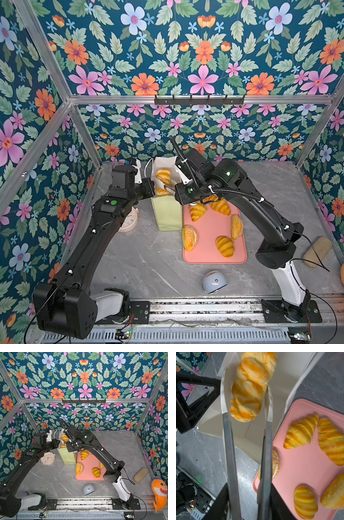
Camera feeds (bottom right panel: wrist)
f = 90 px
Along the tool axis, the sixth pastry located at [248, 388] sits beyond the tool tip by 8.3 centimeters.
